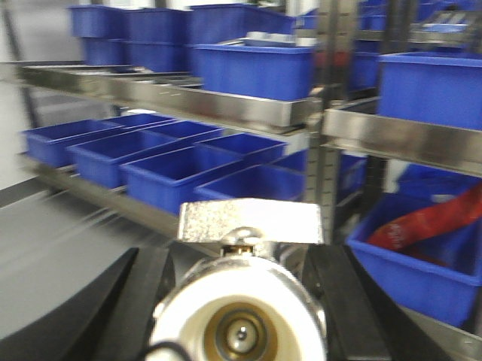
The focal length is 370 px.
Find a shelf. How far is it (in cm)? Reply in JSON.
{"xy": [399, 138], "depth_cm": 90.2}
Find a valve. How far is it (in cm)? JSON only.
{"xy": [239, 323], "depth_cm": 11.2}
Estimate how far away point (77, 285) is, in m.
1.665
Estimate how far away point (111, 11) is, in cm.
208.1
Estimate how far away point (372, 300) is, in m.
0.091
